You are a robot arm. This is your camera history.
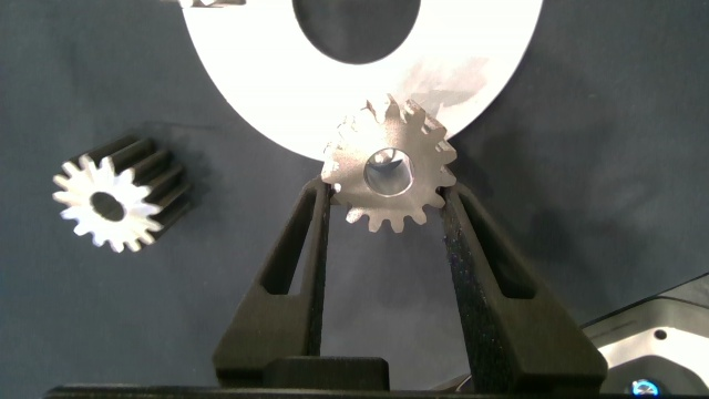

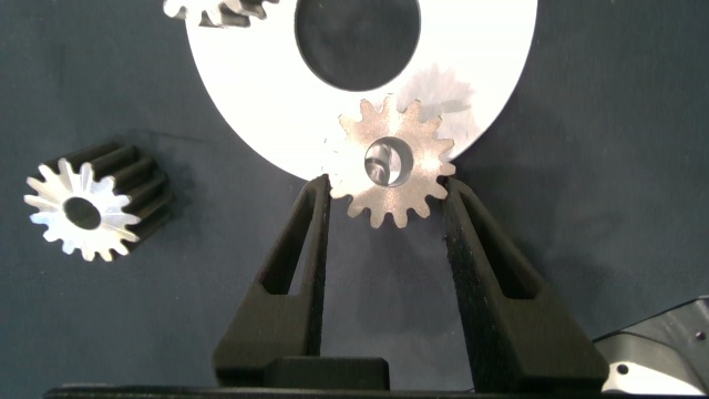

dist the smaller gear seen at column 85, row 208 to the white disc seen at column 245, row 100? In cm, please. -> Approximately 8.8 cm.
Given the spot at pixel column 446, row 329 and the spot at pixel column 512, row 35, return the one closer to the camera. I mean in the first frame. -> The spot at pixel column 512, row 35 is closer.
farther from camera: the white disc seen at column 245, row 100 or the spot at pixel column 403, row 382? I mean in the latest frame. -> The spot at pixel column 403, row 382, by depth.
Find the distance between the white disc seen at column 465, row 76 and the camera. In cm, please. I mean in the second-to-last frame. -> Approximately 14.6 cm.
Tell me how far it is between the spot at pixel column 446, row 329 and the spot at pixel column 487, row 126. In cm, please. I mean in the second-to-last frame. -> About 12.5 cm, straight-line.
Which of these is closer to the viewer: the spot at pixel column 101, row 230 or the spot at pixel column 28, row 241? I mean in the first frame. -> Looks like the spot at pixel column 101, row 230.
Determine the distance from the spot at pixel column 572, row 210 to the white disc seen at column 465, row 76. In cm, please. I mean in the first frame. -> It comes to 8.8 cm.
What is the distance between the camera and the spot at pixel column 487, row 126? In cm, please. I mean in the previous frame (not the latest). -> It's about 16.0 cm away.
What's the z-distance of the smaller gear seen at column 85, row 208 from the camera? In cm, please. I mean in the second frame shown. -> Somewhere near 16.0 cm.
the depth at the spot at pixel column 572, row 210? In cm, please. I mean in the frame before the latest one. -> About 17.6 cm.
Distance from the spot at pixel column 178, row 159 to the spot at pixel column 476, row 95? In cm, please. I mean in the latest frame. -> Somewhere around 14.1 cm.
